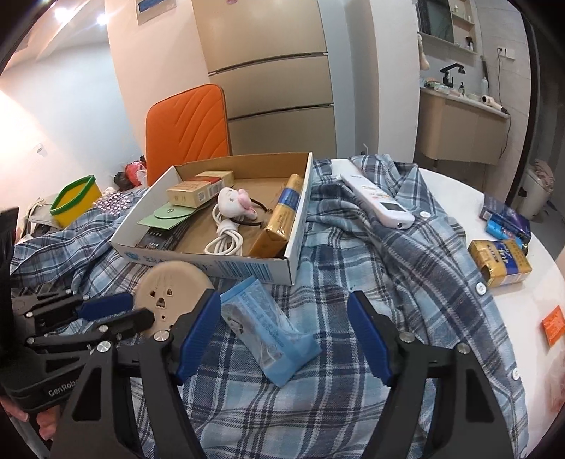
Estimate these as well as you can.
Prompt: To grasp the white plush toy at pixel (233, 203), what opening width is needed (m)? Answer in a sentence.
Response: The real width of the white plush toy at pixel (233, 203) is roughly 0.040 metres.

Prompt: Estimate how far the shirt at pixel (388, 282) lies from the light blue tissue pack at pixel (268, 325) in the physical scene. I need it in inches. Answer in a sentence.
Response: The light blue tissue pack at pixel (268, 325) and the shirt at pixel (388, 282) are 4.3 inches apart.

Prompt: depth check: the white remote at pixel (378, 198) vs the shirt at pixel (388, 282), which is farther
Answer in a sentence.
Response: Of the white remote at pixel (378, 198) and the shirt at pixel (388, 282), the camera is farther from the white remote.

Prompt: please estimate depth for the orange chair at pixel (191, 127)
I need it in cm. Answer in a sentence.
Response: In camera coordinates, the orange chair at pixel (191, 127) has a depth of 50.6 centimetres.

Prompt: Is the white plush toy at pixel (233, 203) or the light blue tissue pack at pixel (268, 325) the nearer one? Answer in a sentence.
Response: Of the white plush toy at pixel (233, 203) and the light blue tissue pack at pixel (268, 325), the shallower in depth is the light blue tissue pack.

